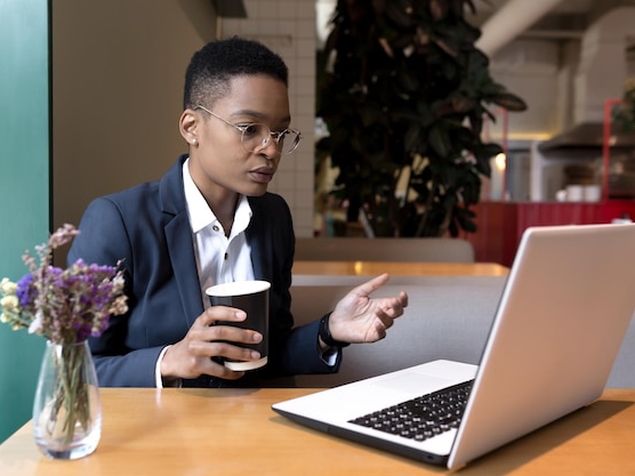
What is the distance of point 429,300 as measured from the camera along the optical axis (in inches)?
65.6

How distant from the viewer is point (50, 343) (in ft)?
2.47

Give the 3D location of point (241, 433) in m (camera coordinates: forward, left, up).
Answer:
(0.88, 0.10, -0.27)

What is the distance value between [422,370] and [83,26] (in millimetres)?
1184

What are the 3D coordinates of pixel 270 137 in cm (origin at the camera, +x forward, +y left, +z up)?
(131, 10, 20)

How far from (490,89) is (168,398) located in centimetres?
338

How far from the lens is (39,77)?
1387 mm

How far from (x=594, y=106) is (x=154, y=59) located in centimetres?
1017

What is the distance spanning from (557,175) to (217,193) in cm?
1240

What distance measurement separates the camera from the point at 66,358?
757 mm

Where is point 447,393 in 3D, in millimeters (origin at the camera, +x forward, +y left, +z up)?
(991, -199, -238)

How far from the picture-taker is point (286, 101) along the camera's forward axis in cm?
135

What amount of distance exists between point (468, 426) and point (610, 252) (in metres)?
0.30

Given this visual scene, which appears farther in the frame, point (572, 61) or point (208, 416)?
point (572, 61)

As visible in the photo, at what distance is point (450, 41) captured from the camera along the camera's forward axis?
3864 mm

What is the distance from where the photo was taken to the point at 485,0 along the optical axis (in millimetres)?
3704

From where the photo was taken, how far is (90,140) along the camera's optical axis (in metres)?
1.70

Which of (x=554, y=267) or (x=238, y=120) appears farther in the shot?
(x=238, y=120)

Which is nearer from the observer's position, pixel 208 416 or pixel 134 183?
pixel 208 416

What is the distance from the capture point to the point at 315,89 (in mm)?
4910

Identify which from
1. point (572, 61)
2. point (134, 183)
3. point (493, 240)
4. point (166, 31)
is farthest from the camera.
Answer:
point (572, 61)

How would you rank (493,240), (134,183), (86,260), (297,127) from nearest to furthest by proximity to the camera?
(86,260)
(134,183)
(297,127)
(493,240)

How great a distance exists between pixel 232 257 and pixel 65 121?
508 mm
